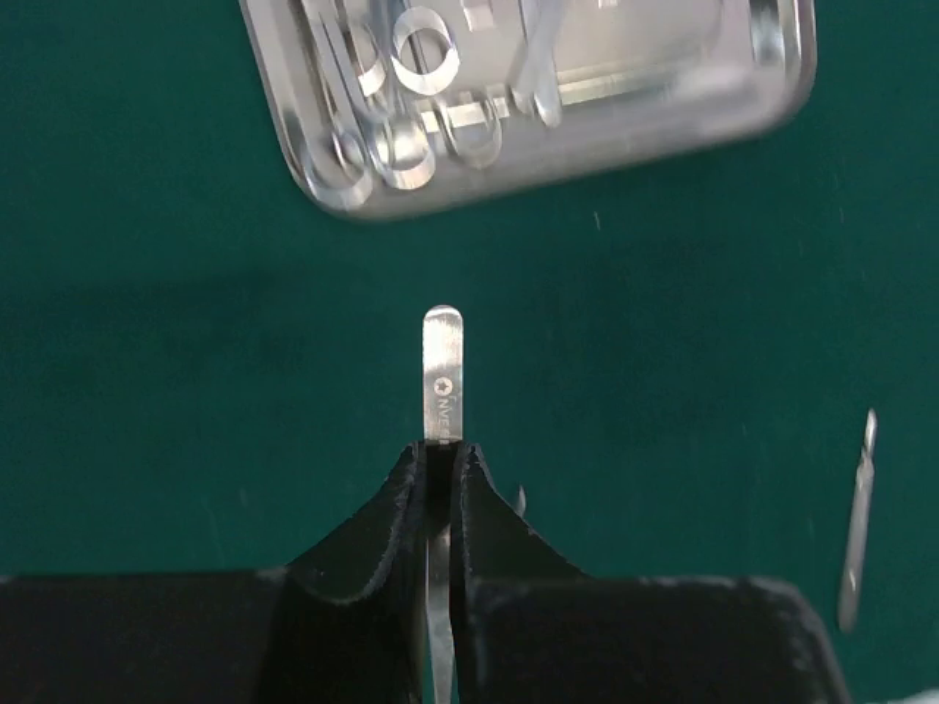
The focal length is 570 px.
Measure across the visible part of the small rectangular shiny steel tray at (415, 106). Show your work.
True span: about 24.3 cm
Edges: (272, 109), (795, 109)
Span in the image = 795 - 272 = 523 px
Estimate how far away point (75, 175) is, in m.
0.220
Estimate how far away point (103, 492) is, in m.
0.242
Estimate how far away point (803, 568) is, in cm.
32.9
